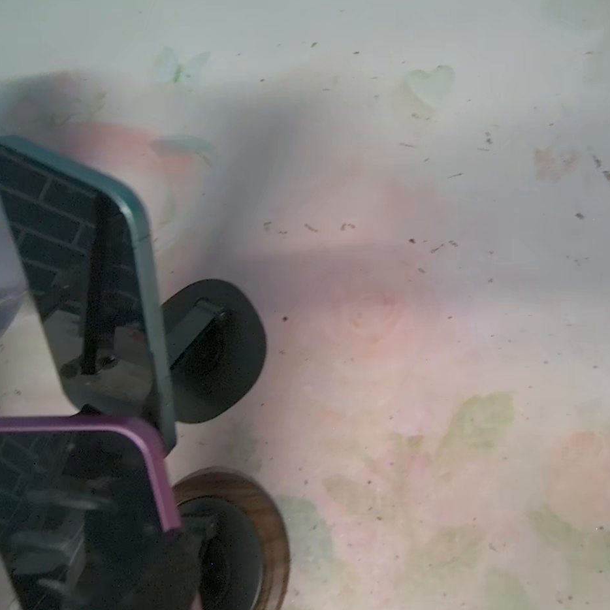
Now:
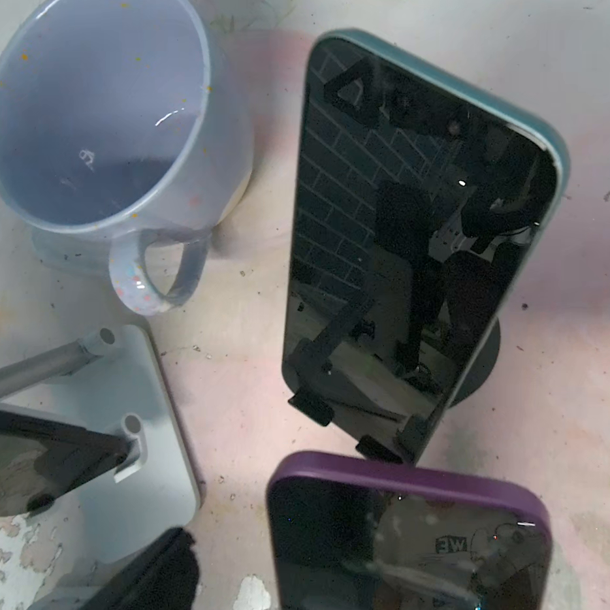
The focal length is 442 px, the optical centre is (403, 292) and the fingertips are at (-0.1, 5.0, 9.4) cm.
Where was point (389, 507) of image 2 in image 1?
[44, 446]
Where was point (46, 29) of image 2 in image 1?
out of view
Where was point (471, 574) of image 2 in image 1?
[109, 487]
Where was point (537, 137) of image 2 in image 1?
[116, 191]
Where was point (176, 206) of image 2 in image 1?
out of view
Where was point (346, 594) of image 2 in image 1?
[36, 523]
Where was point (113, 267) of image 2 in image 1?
out of view
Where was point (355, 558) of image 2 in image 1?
[35, 491]
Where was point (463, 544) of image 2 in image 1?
[98, 461]
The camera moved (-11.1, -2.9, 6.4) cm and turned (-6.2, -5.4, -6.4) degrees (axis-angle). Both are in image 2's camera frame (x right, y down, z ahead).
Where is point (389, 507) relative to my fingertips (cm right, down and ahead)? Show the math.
In image 1: (44, 446)
Lens distortion: small
Corrected for the turn = (44, 446) rotated by (6.2, 5.4, 6.4) degrees = (105, 351)
Disparity in x = 105 - 389 = -284 px
Pixels from centre = 105 - 403 = -298 px
Depth = (focal length * move right - pixels from centre * move ahead) / disparity = (442 * (-11.1) - (-298) * 6.4) / (-284) = (-4906.2 - (-1907.2)) / (-284) = -2999 / (-284) = 10.6 cm
Right of the camera ≈ -0.3 cm
Down from the camera ≈ 4.8 cm
Offset = (right, down, depth) - fingertips = (-0.3, 4.8, 10.6) - (-0.1, 5.0, 9.4) = (-0.2, -0.2, 1.2) cm
Is that point where the fingertips would close? maybe
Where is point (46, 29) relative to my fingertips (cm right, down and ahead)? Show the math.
In image 1: out of view, so can't triangulate
Estimated depth ≈ 20.6 cm
Right of the camera ≈ -16.7 cm
Down from the camera ≈ -11.5 cm
Offset = (right, down, depth) - fingertips = (-16.7, -11.5, 20.6) - (-0.1, 5.0, 9.4) = (-16.6, -16.5, 11.2) cm
Is that point where the fingertips would close? no
